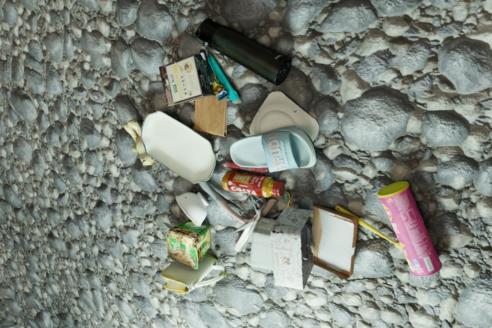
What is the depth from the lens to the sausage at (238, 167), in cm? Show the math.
Edges: (223, 163), (268, 171)
True size across the view: about 12.8 cm
Size in pixels = sqrt((268 - 223)^2 + (171 - 163)^2) = 46 px
Focal length: about 420 px
Depth = focal length * true size / size in pixels = 420 * 12.8 / 46 = 116.9 cm
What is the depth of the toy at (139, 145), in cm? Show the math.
Edges: (129, 121), (148, 166)
True size across the view: about 15.3 cm
Size in pixels = sqrt((148 - 129)^2 + (166 - 121)^2) = 49 px
Depth = focal length * true size / size in pixels = 420 * 15.3 / 49 = 131.1 cm
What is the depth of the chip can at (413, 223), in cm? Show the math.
Edges: (391, 183), (430, 275)
True size across the view: about 22.6 cm
Size in pixels = sqrt((430 - 391)^2 + (275 - 183)^2) = 100 px
Depth = focal length * true size / size in pixels = 420 * 22.6 / 100 = 94.9 cm
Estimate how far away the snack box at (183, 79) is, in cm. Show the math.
Edges: (163, 86), (211, 72)
True size across the view: about 13.8 cm
Size in pixels = sqrt((211 - 163)^2 + (86 - 72)^2) = 50 px
Depth = focal length * true size / size in pixels = 420 * 13.8 / 50 = 115.9 cm
